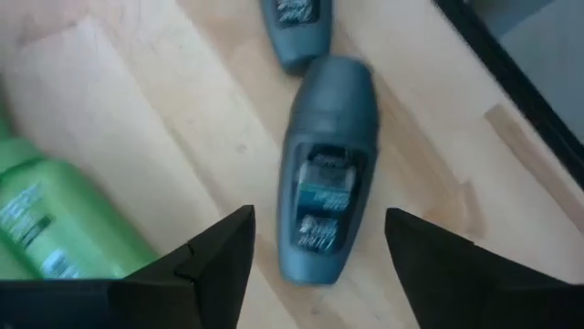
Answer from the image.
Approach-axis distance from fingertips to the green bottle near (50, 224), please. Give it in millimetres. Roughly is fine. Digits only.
18
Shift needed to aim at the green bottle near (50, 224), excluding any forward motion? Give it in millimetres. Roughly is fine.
left 120 and down 13
